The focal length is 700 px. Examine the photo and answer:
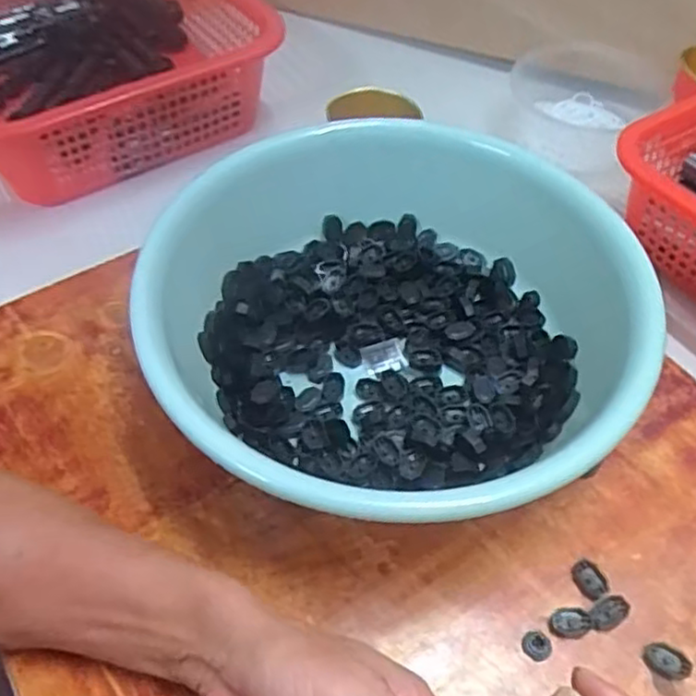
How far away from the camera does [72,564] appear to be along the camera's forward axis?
1.137 feet

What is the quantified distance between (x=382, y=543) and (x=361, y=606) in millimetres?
38

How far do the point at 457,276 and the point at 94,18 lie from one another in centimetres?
53.7

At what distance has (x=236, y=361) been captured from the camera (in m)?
0.460

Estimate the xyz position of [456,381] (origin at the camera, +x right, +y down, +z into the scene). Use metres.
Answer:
(0.074, 0.023, 0.474)

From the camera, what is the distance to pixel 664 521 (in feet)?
1.393

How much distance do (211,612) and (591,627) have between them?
8.16 inches

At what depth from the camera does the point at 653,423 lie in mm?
467

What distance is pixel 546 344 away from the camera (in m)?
0.486

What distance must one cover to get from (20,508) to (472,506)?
0.229 metres

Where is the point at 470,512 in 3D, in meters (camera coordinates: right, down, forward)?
(0.058, 0.078, 0.327)

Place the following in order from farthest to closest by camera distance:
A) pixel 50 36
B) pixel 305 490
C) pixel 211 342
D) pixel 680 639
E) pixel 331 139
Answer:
1. pixel 50 36
2. pixel 331 139
3. pixel 211 342
4. pixel 680 639
5. pixel 305 490

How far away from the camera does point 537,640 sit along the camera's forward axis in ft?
1.231

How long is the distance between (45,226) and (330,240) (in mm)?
281

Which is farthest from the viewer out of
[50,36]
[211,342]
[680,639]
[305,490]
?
[50,36]

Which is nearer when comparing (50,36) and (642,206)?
(642,206)

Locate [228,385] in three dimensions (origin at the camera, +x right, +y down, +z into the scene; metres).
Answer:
(-0.077, 0.024, 0.449)

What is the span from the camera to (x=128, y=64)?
702 millimetres

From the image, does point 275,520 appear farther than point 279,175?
No

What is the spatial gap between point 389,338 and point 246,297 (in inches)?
4.13

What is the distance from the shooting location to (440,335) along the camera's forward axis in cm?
49.1

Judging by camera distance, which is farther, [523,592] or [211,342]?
[211,342]

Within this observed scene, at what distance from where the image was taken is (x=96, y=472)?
438 mm
